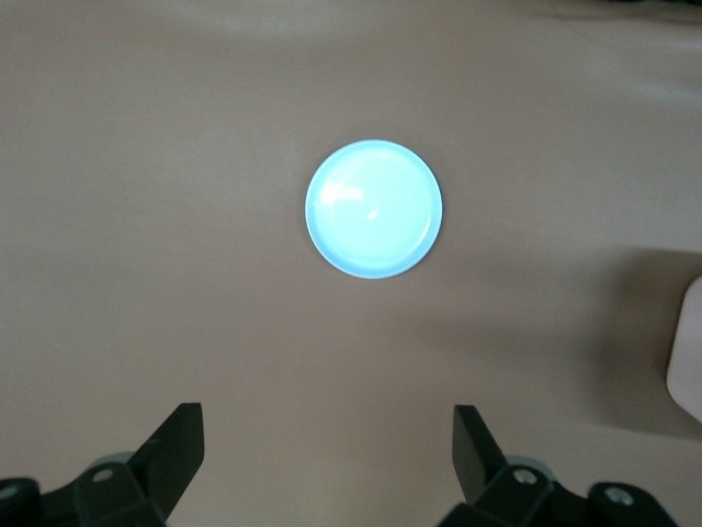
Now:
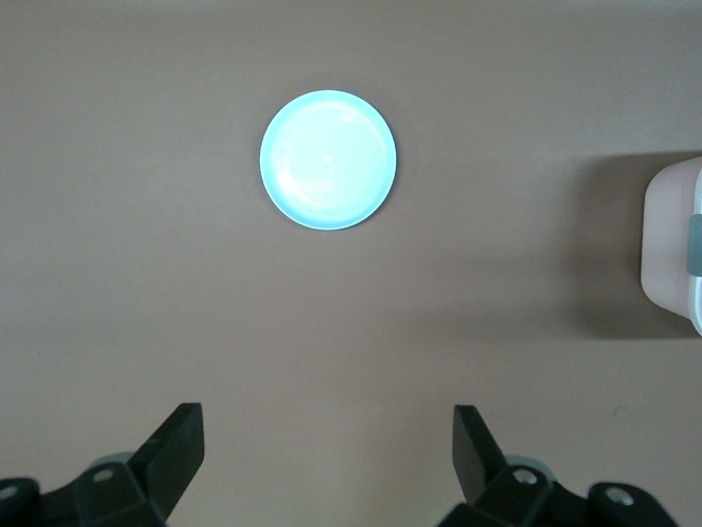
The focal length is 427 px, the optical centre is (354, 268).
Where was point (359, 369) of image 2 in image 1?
[369, 414]
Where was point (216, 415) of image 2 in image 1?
[222, 434]
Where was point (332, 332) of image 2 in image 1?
[349, 374]
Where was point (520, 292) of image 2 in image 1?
[542, 367]
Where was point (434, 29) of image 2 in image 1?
[500, 96]
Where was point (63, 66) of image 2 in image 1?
[131, 74]
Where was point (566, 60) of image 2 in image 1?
[627, 148]
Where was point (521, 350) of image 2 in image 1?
[533, 424]
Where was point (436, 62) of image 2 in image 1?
[496, 128]
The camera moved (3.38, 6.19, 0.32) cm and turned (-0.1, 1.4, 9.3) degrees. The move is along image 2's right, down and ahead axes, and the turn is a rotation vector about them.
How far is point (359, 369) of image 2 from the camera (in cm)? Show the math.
In image 1: (369, 414)
Lens distortion: small
With the camera's turn undone = (369, 414) rotated by (0.1, -1.4, -9.3) degrees = (382, 410)
Shift in y = 410 - 369 = 41 px
Pixels from centre = 410 - 268 = 142 px
Depth = (focal length * move down - pixels from centre * move ahead) / shift = (427 * 6.19 - 142 * 0.32) / 41 = (2643.13 - 45.44) / 41 = 2597.69 / 41 = 63.4 cm
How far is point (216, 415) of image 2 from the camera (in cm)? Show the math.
In image 1: (222, 434)
Lens distortion: small
With the camera's turn undone = (222, 434) rotated by (0.1, -1.4, -9.3) degrees = (239, 454)
Shift in y = 454 - 415 = 39 px
Pixels from centre = 454 - 268 = 186 px
Depth = (focal length * move down - pixels from centre * move ahead) / shift = (427 * 6.19 - 186 * 0.32) / 39 = (2643.13 - 59.52) / 39 = 2583.61 / 39 = 66.2 cm
